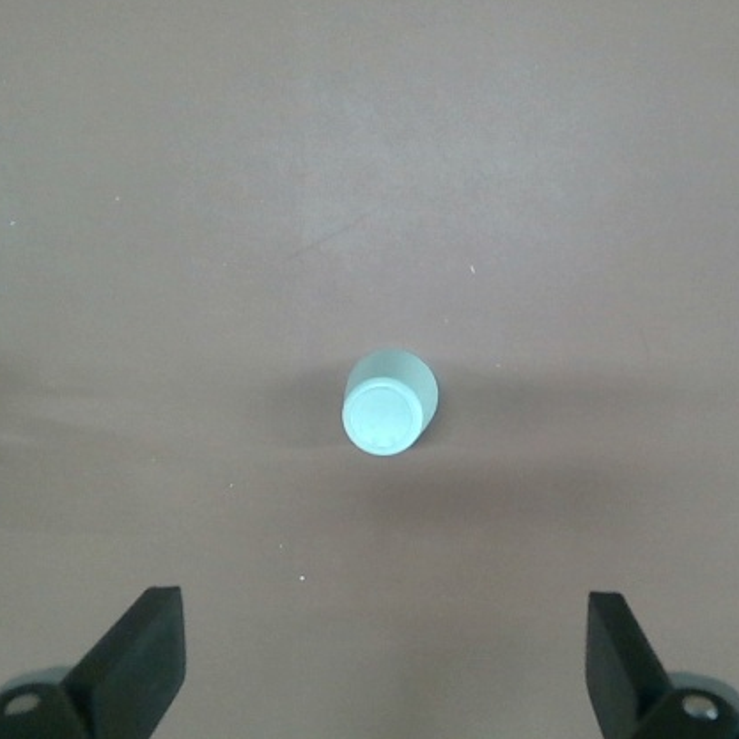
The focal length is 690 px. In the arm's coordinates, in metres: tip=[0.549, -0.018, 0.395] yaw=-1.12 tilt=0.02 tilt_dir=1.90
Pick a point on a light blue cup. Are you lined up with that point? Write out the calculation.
Light blue cup: pixel (392, 387)
Where the gripper would land: (432, 379)
Offset right in the image ≈ -0.025 m
Offset up in the image ≈ 0.005 m
Image right, in the arm's axes = (cos(yaw), sin(yaw)) = (cos(-1.12), sin(-1.12)) = (0.436, -0.900)
Image up, in the arm's axes = (-sin(yaw), cos(yaw)) = (0.900, 0.436)
Move = offset right × image right + offset up × image up = -0.025 × (0.436, -0.900) + 0.005 × (0.900, 0.436) = (-0.006, 0.025) m
Target = tip + move = (0.549, -0.018) + (-0.006, 0.025) = (0.543, 0.007) m
Length of the move = √((-0.006)² + 0.025²) = 0.026 m
Lined up (within 0.02 m)? 0.026 ≥ 0.02, so no
